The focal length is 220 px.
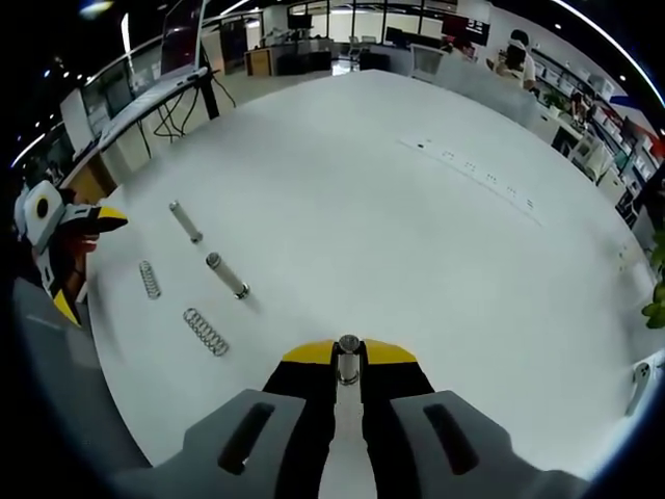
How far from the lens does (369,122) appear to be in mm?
385

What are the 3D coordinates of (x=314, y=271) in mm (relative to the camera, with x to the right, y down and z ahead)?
(-24, 24, 197)

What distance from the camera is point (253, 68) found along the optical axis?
333.4cm

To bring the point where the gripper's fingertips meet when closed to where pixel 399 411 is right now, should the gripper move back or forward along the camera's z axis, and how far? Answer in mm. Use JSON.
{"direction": "back", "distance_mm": 78}

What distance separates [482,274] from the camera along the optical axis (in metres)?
0.195

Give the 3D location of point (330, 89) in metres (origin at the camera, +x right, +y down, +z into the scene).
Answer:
(-0.030, -0.453, 0.528)

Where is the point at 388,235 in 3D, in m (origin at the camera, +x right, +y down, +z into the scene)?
(0.048, -0.010, 0.222)

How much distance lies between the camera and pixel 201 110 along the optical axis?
244.1cm

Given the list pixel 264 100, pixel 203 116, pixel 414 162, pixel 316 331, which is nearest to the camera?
pixel 316 331

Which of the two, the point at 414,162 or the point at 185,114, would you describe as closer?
the point at 414,162

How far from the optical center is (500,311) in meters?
0.170

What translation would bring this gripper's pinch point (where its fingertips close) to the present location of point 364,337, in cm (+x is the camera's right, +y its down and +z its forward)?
(1.4, 1.1, 3.8)

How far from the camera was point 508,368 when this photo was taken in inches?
5.35

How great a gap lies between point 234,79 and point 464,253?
580.6 centimetres

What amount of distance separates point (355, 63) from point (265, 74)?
6.408ft

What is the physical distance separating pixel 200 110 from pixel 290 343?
3829 mm

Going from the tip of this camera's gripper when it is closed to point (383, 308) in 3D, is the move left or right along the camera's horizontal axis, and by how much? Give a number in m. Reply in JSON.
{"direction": "right", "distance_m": 0.032}

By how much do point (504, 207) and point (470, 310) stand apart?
7.36 inches

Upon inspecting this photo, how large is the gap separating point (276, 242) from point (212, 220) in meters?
0.096

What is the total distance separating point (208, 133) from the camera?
0.386 meters

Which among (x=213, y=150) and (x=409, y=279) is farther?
(x=213, y=150)

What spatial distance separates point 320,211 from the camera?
9.46 inches

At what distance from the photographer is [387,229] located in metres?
0.227

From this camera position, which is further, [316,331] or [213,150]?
[213,150]

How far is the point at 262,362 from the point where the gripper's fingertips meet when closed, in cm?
7.7

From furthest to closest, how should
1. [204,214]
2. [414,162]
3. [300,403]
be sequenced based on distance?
[414,162]
[204,214]
[300,403]

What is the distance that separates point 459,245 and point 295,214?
7.24 inches
